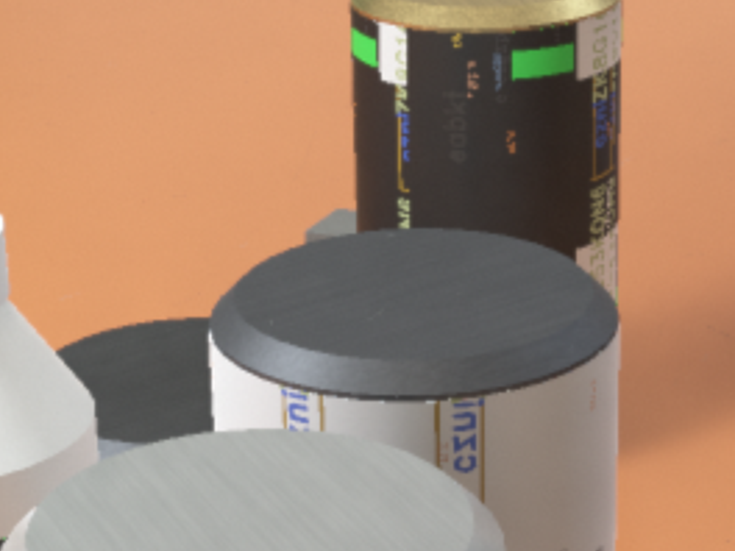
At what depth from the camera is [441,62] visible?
54.2 cm

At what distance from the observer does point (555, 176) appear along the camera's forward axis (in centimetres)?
55.3

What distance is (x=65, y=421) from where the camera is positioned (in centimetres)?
41.2

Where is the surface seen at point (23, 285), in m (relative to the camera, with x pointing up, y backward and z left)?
(-0.003, -0.720, 0.107)

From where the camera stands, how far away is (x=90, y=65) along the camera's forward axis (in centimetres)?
95.3

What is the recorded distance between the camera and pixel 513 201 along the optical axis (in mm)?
552

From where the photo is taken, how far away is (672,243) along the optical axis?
2.422 feet

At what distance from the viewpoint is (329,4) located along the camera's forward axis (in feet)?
3.395

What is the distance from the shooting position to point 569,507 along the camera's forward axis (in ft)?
1.185

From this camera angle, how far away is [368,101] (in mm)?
561
